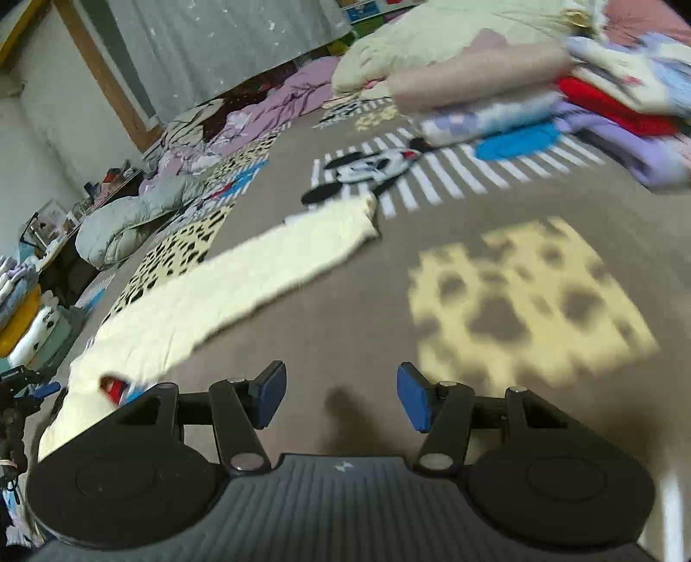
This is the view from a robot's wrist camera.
At which pixel can you see the brown patterned blanket, and how far away, in cm? Don't guess: give "absent" if it isn't shown.
(432, 268), 23.3 centimetres
For this image, determine the depth of pixel (180, 43). Reply in plain English.
Its depth is about 113.9 centimetres.
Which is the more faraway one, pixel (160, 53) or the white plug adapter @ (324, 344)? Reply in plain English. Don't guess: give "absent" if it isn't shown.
absent
